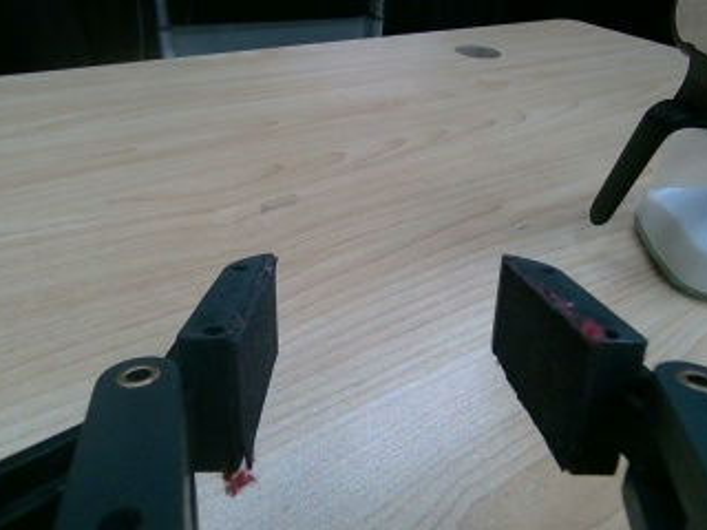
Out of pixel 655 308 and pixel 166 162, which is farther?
pixel 166 162

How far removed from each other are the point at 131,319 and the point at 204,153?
0.477 feet

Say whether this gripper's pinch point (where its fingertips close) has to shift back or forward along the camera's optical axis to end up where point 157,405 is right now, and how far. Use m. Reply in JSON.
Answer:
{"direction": "back", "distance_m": 0.052}

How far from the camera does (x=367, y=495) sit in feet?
0.460

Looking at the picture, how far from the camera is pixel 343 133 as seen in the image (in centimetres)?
33.3

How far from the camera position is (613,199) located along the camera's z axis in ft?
0.719

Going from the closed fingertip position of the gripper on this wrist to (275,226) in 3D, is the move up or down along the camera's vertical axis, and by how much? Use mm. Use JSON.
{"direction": "up", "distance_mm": 26}

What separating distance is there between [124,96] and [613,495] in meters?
0.392

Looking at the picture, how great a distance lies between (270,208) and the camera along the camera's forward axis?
255mm

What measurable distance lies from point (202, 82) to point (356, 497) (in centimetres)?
36.2

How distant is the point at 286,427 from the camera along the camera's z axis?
0.511ft

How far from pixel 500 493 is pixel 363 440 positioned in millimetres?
44

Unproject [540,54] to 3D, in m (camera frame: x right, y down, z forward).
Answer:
(0.202, -0.228, 0.519)

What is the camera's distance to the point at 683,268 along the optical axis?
216mm

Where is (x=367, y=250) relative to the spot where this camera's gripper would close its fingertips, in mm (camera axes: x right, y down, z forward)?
(0, -13, 120)

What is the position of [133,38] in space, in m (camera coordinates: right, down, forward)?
(-0.713, -0.734, 1.522)

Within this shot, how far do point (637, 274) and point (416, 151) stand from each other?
153 mm

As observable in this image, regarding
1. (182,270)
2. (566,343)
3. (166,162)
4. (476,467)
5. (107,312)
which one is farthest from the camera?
(166,162)

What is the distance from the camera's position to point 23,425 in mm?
149

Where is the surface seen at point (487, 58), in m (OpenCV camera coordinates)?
(0.137, -0.213, 0.494)

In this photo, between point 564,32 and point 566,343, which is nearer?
point 566,343

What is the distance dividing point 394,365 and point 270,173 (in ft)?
0.509

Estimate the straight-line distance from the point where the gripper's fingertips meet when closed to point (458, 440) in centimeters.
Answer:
7.3

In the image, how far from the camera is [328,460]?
0.148 m

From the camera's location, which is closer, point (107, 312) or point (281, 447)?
point (281, 447)

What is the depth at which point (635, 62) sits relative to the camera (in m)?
0.513

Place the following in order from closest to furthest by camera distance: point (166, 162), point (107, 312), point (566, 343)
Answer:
point (566, 343) → point (107, 312) → point (166, 162)
